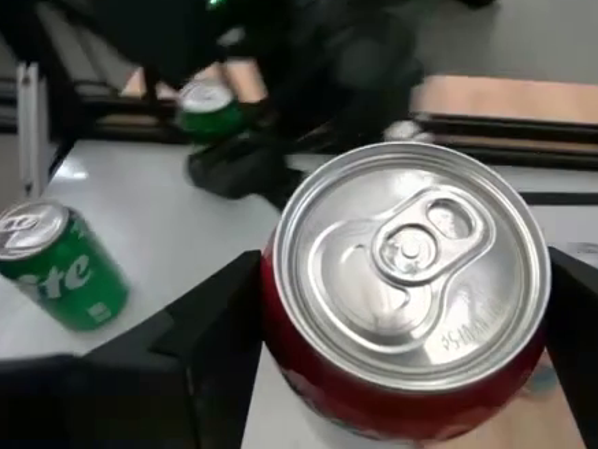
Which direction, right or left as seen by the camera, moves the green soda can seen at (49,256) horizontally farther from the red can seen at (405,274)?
left
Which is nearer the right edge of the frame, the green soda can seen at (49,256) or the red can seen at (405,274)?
the red can
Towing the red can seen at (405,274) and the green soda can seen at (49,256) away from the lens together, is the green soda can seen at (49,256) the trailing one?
no
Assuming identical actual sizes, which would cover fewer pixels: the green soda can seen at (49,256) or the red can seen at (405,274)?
the green soda can
